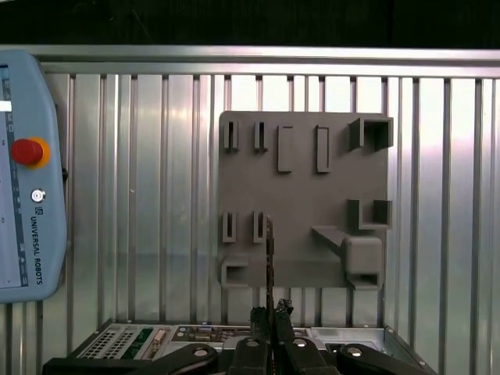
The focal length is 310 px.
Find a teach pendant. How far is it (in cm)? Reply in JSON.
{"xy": [24, 180], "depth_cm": 35.6}
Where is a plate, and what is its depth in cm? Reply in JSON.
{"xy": [312, 195], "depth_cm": 38.2}
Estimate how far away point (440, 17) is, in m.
1.182
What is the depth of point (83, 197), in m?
0.391
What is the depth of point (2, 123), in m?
0.358
